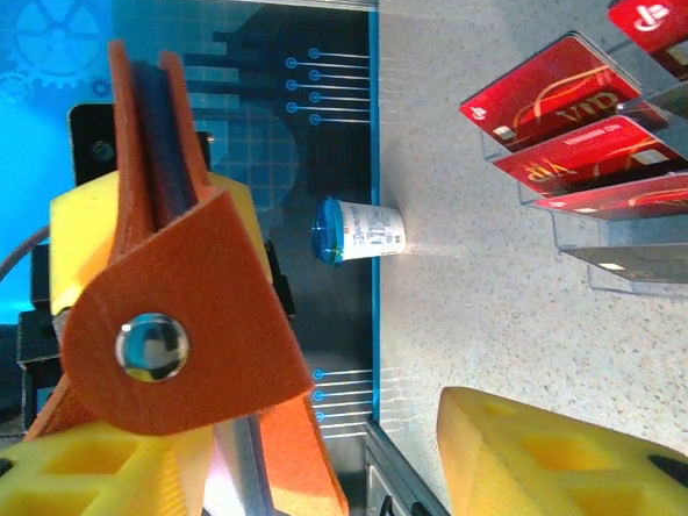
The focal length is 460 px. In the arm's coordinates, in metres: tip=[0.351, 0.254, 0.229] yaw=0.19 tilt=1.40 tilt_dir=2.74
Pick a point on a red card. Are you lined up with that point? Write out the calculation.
Red card: pixel (650, 13)
Going straight down, the gripper lands at: (324, 410)
Gap right in the picture ≈ -0.015 m, after correcting for the viewing angle (in raw pixels, the point is right of the landing spot)
Gap up in the picture ≈ 0.111 m
Picture right, in the arm's axes = (cos(yaw), sin(yaw)) = (cos(0.19), sin(0.19)) = (0.982, 0.189)
Picture up, in the arm's axes = (-sin(yaw), cos(yaw)) = (-0.189, 0.982)
Move = gap right * picture right + gap up * picture up = -0.015 * (0.982, 0.189) + 0.111 * (-0.189, 0.982) = (-0.036, 0.106) m
Goal = tip + move = (0.351, 0.254) + (-0.036, 0.106) = (0.315, 0.360) m
Length of the move = sqrt((-0.036)^2 + 0.106^2) = 0.112 m
Lined up (within 0.02 m)? 0.112 >= 0.02, so no
